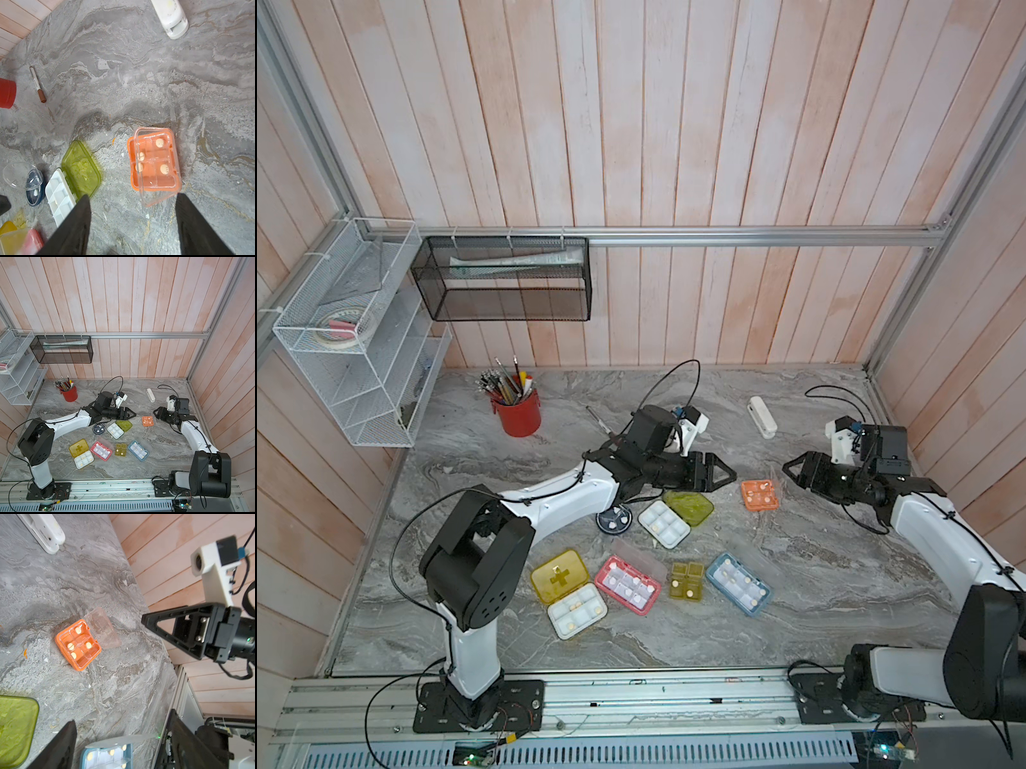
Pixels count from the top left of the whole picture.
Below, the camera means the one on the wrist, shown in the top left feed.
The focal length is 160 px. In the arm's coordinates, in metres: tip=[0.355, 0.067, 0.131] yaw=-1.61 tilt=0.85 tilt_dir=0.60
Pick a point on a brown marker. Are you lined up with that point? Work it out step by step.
Brown marker: pixel (37, 84)
Where the gripper would land, going straight down: (191, 174)
Error right in the image ~ -0.389 m
Error up in the image ~ 0.181 m
Image right, in the arm's axes = (cos(yaw), sin(yaw)) = (cos(-1.61), sin(-1.61)) = (-0.039, -0.999)
Image up, in the arm's axes = (-sin(yaw), cos(yaw)) = (0.999, -0.039)
Move = error right * image right + error up * image up = -0.389 * (-0.039, -0.999) + 0.181 * (0.999, -0.039) = (0.196, 0.382) m
Goal = tip + move = (0.355, 0.067) + (0.196, 0.382) = (0.551, 0.449) m
Length of the move = sqrt(0.196**2 + 0.382**2) = 0.429 m
Lined up (within 0.02 m)? 0.429 >= 0.02, so no
